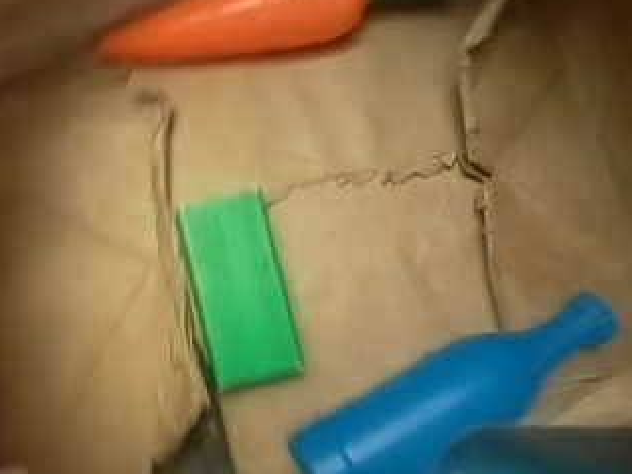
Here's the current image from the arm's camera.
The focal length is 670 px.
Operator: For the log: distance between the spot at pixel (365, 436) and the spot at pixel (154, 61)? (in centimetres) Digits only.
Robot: 15.2
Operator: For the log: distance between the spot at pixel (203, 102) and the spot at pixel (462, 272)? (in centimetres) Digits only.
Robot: 11.1
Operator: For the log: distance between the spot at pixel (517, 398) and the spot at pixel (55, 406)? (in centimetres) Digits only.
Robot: 15.3
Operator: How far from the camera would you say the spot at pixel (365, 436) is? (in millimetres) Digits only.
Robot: 212
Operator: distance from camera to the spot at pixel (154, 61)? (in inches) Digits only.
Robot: 9.7
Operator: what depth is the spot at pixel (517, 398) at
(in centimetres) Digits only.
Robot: 22.5
